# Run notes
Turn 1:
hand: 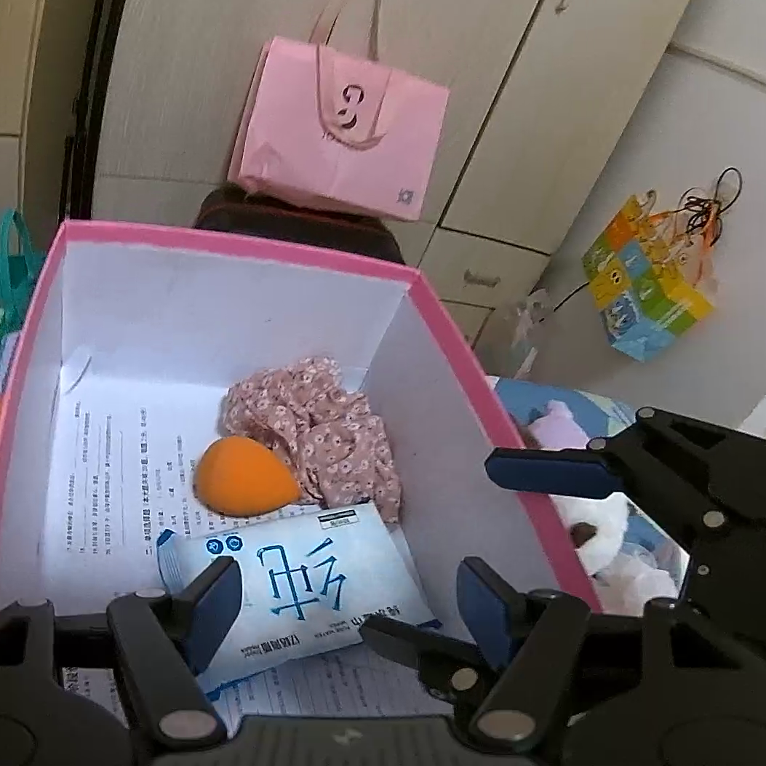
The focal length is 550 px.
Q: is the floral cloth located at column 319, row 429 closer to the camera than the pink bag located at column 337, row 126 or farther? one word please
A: closer
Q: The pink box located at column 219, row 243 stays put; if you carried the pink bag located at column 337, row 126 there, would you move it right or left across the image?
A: left
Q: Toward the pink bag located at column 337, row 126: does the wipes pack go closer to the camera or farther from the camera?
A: farther
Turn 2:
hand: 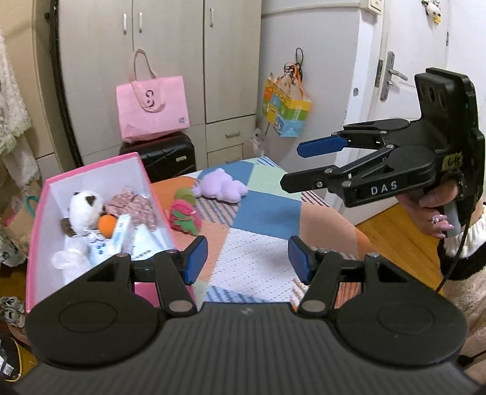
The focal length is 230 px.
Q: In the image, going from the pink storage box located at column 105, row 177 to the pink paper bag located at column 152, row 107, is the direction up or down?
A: up
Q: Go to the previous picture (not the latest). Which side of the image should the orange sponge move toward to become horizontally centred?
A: right
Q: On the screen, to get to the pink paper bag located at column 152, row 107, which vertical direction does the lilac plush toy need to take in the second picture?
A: up
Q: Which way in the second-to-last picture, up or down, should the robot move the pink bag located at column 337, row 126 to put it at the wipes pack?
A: down
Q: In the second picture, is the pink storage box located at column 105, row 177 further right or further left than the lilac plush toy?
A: left
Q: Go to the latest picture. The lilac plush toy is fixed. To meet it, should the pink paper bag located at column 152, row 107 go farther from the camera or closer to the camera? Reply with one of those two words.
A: closer
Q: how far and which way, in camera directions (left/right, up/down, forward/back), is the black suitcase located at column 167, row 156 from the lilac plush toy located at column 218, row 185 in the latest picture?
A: 28.8 centimetres to the left / 13.2 centimetres up / 49.6 centimetres forward
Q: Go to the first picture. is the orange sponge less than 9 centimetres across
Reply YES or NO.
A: YES
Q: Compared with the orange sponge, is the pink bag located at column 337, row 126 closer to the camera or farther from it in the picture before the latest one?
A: farther
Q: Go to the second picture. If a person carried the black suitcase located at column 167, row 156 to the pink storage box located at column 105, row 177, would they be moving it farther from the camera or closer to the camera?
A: closer
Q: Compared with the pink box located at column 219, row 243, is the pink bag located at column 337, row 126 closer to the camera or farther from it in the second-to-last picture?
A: farther
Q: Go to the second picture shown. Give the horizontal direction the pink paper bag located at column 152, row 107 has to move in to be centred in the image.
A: right
